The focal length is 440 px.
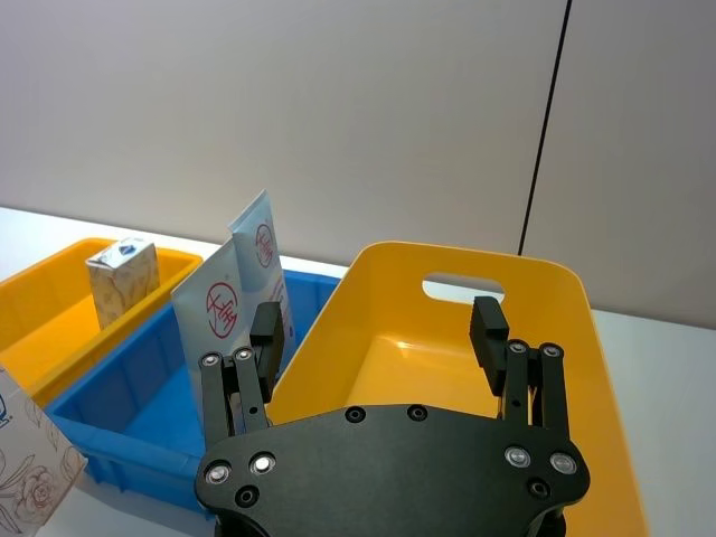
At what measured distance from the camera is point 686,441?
38.1 cm

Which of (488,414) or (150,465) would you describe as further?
(488,414)

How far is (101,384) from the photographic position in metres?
0.346

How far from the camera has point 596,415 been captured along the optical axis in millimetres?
274

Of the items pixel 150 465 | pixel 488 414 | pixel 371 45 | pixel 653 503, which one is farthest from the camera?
pixel 371 45

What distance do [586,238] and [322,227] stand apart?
13.00 inches

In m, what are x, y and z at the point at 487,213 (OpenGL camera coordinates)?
(0.151, 0.063, -0.521)

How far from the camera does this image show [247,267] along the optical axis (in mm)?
349

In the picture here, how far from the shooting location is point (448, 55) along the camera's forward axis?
44.8cm

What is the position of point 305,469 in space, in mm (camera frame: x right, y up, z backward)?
(-14, -52, -111)

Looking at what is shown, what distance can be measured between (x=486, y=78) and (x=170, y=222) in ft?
1.662

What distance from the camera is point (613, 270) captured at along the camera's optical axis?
50.7 cm

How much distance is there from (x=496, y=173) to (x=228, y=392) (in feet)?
1.390

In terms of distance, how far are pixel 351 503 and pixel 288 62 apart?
1.647 ft

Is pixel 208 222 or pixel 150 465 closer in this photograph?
pixel 150 465

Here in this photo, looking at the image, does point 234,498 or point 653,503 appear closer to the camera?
point 234,498

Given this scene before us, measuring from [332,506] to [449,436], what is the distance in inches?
1.38

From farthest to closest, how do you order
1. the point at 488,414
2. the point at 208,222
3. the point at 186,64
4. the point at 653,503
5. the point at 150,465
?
the point at 208,222, the point at 186,64, the point at 488,414, the point at 653,503, the point at 150,465

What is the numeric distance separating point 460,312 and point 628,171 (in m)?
0.226

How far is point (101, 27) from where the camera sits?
55.3cm

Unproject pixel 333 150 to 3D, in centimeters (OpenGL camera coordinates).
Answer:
(-3.2, 14.3, -54.4)

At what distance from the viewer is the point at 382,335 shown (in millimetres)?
485

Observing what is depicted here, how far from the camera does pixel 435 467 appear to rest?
110 mm
